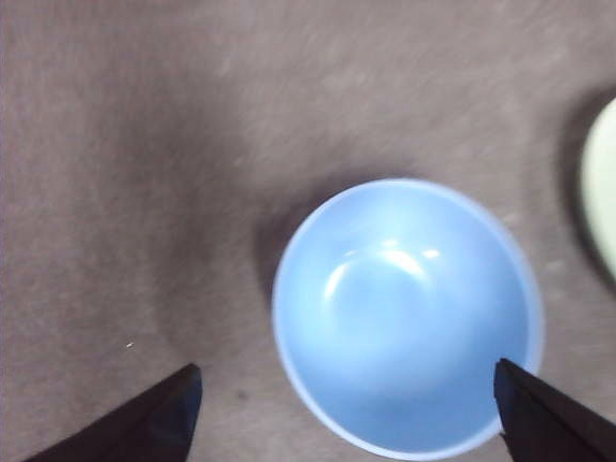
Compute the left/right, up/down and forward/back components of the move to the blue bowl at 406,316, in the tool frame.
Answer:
3.2 centimeters right, 6.0 centimeters down and 14.9 centimeters forward
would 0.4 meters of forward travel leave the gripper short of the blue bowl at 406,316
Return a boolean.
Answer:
false
